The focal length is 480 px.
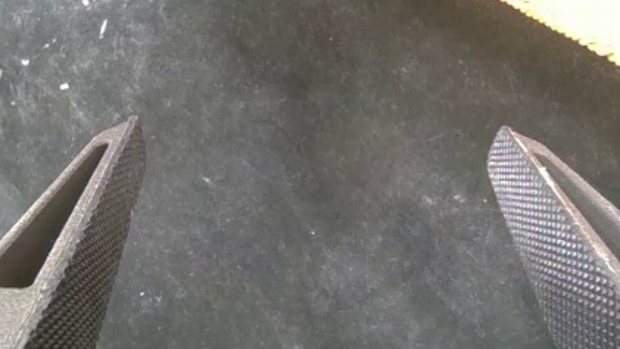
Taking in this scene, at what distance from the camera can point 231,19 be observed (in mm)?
239

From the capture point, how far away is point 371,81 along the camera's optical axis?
0.219m

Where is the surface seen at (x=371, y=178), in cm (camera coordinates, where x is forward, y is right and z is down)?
(21.8, 2.8, 0.2)

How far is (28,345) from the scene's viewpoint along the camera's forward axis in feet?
0.228

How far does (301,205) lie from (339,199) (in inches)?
0.74

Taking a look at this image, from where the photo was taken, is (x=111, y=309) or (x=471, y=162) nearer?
(x=471, y=162)

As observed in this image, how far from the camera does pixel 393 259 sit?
0.216 metres

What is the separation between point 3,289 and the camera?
0.077m

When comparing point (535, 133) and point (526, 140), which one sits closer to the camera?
point (526, 140)

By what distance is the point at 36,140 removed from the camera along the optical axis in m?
0.272

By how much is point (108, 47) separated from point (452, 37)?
7.16 inches

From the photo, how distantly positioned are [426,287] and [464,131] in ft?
0.227

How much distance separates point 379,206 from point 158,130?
0.400 ft

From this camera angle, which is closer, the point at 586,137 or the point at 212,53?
the point at 586,137

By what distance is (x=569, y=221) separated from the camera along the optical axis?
0.318ft

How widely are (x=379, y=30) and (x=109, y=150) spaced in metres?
0.147

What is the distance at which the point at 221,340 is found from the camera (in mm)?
238

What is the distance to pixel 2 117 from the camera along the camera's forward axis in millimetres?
279

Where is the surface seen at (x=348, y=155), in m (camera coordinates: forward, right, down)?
(0.222, 0.017, -0.009)

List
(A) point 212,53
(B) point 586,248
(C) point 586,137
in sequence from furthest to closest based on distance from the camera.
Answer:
(A) point 212,53, (C) point 586,137, (B) point 586,248

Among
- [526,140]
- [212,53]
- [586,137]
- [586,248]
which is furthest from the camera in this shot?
[212,53]

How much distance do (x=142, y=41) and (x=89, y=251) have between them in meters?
0.190

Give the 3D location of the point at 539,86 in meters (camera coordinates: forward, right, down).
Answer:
(0.200, 0.094, -0.036)
